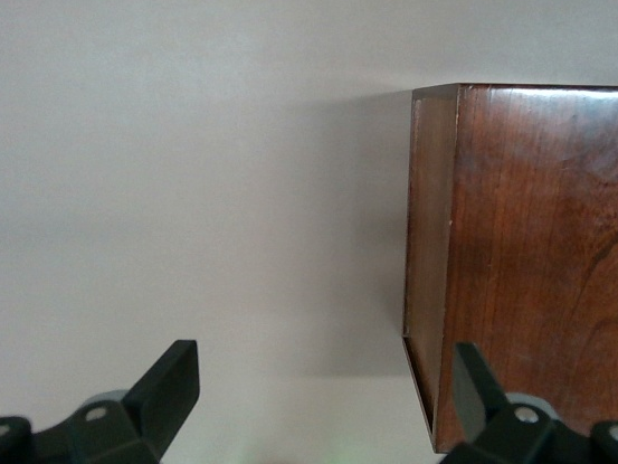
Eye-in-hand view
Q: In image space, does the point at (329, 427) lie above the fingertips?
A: No.
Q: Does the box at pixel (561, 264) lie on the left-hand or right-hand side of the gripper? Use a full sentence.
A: Relative to my fingers, the box at pixel (561, 264) is on my right.
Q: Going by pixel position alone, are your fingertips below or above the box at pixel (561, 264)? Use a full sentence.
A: The fingertips appear below the box at pixel (561, 264) in the image.
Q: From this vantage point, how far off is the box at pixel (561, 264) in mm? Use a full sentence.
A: In this image, the depth of the box at pixel (561, 264) is roughly 375 millimetres.
